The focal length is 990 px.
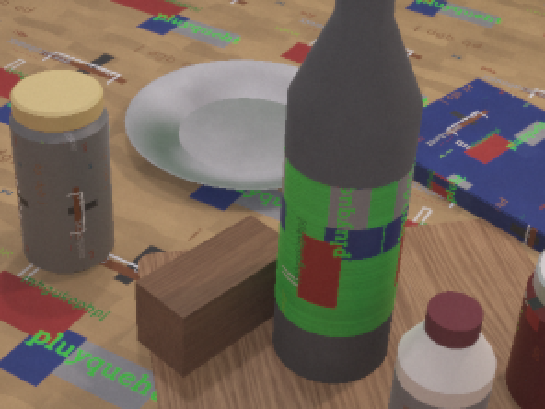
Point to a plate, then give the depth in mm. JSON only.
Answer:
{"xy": [216, 122], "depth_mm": 858}

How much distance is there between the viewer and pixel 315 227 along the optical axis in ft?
1.837

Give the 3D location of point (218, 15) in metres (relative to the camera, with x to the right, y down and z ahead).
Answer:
(-0.057, -0.197, 1.030)

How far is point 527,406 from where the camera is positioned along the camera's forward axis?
1.976 feet

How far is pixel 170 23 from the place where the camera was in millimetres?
1011

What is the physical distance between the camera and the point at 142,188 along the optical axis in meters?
0.784

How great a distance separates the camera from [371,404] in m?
0.616

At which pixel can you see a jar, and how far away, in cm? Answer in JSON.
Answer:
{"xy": [63, 170], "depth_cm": 64.4}

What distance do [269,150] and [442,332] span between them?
0.343 metres

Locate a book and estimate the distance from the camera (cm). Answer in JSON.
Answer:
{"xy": [542, 174], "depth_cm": 79.1}

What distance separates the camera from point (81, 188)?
658mm

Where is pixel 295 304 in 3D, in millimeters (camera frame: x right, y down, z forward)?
(14, 60, 603)

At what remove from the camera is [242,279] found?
628mm

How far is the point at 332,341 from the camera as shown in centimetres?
60.7
